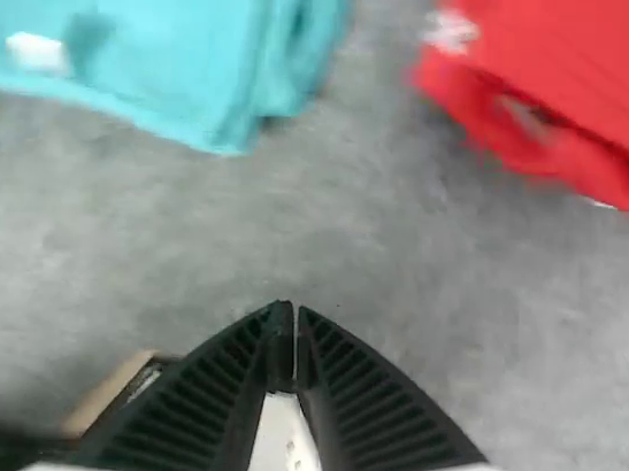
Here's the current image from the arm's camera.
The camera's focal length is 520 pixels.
Is the spot at pixel x=162, y=62 or the spot at pixel x=590, y=77 the nearer one?
Answer: spot at pixel x=590, y=77
Would you say the spot at pixel x=36, y=1 sits under 10 cm away from the camera?
Answer: No.
How far away does the spot at pixel x=381, y=342 sit from the point where this was shot in centimeters? Leave out the unit.
Answer: 23.6
Please estimate how far the spot at pixel x=503, y=273 lies from the spot at pixel x=162, y=62. Measure in centimeters. Leave out the unit.
Answer: 16.5
Distance of the spot at pixel x=512, y=337 relative to the spot at pixel x=36, y=1 in centimeters? Leave out the unit.
Answer: 23.7
The spot at pixel x=575, y=249 — depth in centimeters? Leave out the unit.
Answer: 22.5
Give an estimate of the distance between the spot at pixel x=575, y=249 and the spot at pixel x=381, y=342. Measure in centimeters. Leave out the unit.
Answer: 9.3
Is the spot at pixel x=512, y=337 in excess of 10 cm from the lens?
Answer: Yes.
